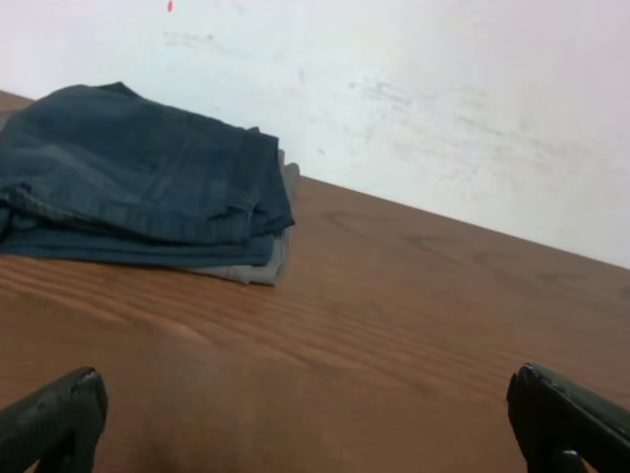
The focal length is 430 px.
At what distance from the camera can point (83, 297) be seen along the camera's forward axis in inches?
12.28

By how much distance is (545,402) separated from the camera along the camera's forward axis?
0.081 meters

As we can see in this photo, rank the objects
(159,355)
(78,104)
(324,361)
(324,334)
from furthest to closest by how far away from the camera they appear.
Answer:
(78,104) > (324,334) > (324,361) > (159,355)

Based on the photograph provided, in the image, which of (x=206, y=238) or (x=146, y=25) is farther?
(x=146, y=25)

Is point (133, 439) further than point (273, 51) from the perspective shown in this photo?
No

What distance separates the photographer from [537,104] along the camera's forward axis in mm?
552

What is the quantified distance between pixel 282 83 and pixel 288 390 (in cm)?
39.0

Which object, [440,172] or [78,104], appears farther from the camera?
[440,172]

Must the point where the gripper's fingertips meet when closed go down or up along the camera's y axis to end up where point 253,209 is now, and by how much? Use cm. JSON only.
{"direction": "up", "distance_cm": 5.9}

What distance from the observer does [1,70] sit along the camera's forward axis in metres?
0.537

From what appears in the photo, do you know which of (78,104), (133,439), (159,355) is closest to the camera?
(133,439)

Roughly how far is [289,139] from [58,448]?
0.527 m

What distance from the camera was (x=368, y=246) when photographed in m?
0.498

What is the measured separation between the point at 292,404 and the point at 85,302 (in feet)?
0.546

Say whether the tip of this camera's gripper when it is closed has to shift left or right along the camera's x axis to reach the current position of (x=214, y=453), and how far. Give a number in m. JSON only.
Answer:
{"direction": "left", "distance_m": 0.056}

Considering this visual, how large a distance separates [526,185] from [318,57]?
34.3 centimetres

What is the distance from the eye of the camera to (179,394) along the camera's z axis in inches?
10.61

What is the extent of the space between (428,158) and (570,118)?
18.8cm

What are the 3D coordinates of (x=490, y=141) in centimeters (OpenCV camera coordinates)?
(23.6, -12.8, 57.7)

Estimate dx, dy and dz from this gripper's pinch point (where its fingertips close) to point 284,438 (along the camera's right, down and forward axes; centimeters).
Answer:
(-1.7, 9.2, 17.1)

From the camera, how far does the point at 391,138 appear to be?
577 millimetres

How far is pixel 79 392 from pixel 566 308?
560 millimetres

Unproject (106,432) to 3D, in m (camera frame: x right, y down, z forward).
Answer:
(-0.117, 0.110, 0.236)

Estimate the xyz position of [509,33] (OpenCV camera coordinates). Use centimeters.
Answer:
(23.4, -24.4, 51.2)

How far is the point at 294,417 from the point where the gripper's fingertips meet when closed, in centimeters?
20.5

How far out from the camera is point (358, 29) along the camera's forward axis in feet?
1.675

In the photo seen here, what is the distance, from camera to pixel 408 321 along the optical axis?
1.326ft
